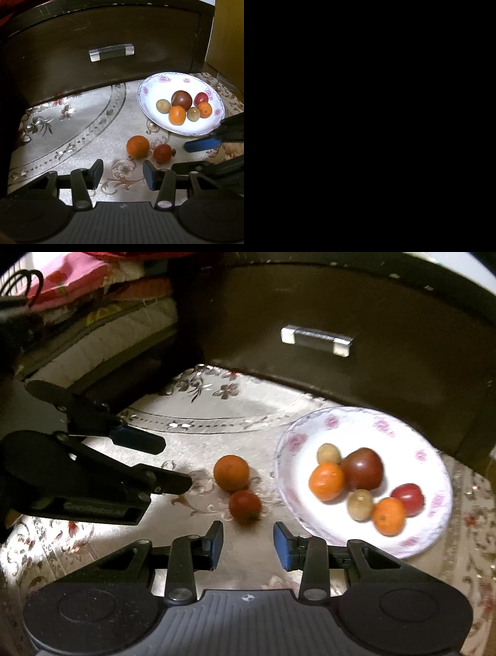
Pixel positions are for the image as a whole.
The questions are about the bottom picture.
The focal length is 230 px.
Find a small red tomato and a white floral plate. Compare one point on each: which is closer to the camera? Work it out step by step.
Small red tomato: pixel (245, 507), depth ≈ 19.3 cm
White floral plate: pixel (434, 532), depth ≈ 13.8 cm
Compare the depths: 13.8 < 19.3
Closer to the camera: white floral plate
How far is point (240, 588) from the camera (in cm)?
16.6
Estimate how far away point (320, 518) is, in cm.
18.8
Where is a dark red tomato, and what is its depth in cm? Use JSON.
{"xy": [362, 468], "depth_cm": 18.0}
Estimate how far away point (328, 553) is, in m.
0.088
